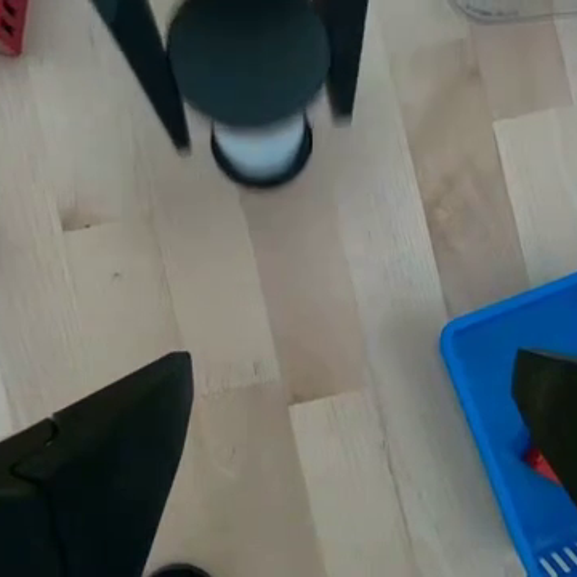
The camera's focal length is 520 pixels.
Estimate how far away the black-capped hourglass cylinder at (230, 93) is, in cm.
14.3
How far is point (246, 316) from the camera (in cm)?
27.3
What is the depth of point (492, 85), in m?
0.28
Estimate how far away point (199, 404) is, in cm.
27.2
